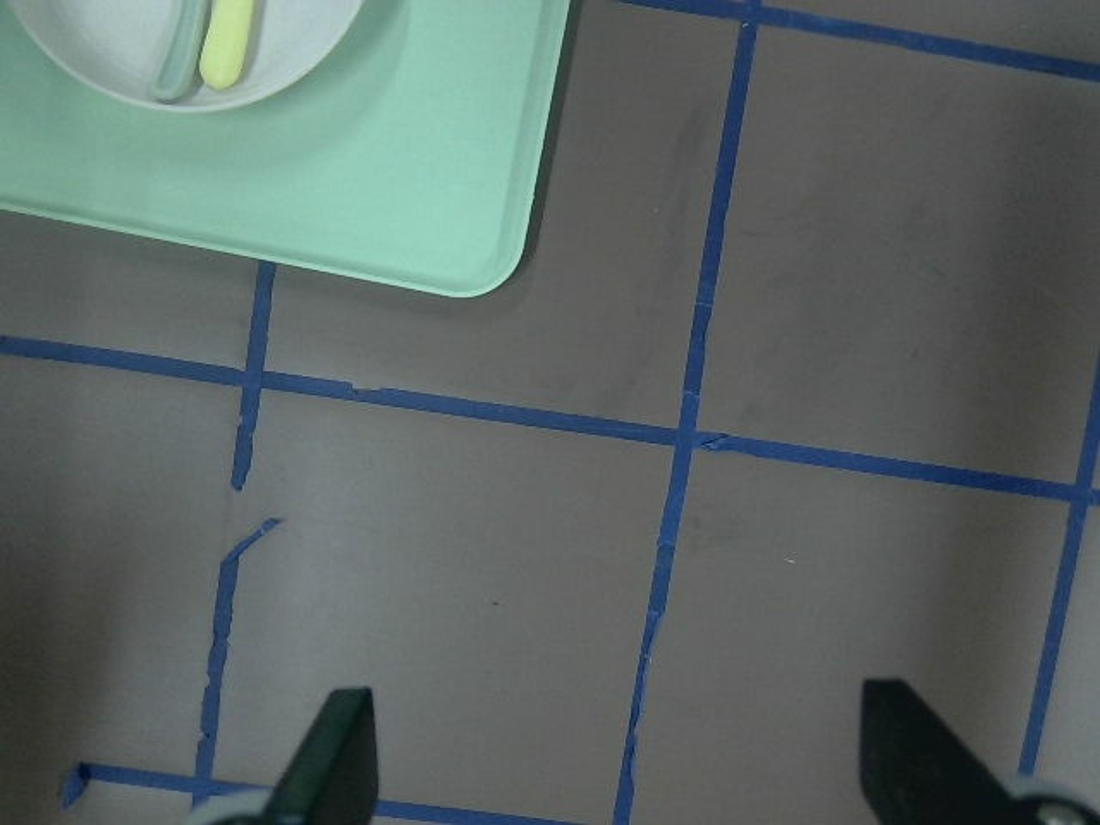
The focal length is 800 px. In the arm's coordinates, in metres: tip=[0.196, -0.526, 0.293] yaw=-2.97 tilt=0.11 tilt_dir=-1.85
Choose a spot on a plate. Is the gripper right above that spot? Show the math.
Plate: at (109, 43)
Spot straight below the gripper: (556, 514)
Error right in the image ≈ -0.235 m
Error up in the image ≈ 0.262 m
Image right, in the arm's axes = (cos(yaw), sin(yaw)) = (cos(-2.97), sin(-2.97)) = (-0.985, -0.171)
Image up, in the arm's axes = (-sin(yaw), cos(yaw)) = (0.171, -0.985)
Move = error right * image right + error up * image up = -0.235 * (-0.985, -0.171) + 0.262 * (0.171, -0.985) = (0.276, -0.218) m
New position = tip + move = (0.196, -0.526) + (0.276, -0.218) = (0.472, -0.744) m
Length of the move = sqrt(0.276^2 + (-0.218)^2) = 0.352 m
Lined up (within 0.02 m)? 0.352 >= 0.02, so no
